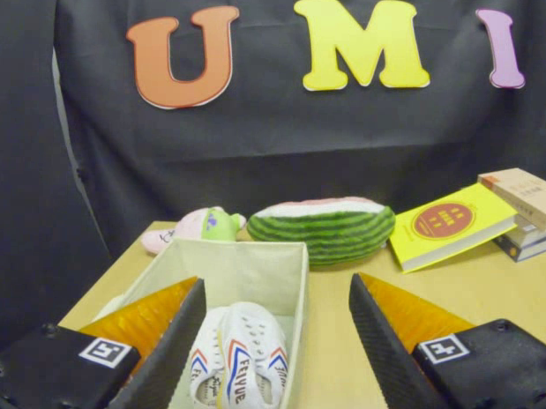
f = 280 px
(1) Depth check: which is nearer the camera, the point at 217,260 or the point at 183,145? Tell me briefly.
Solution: Looks like the point at 217,260.
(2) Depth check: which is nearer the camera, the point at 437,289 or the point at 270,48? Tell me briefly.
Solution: Looks like the point at 437,289.
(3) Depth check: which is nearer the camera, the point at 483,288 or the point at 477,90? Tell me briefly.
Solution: Looks like the point at 483,288.
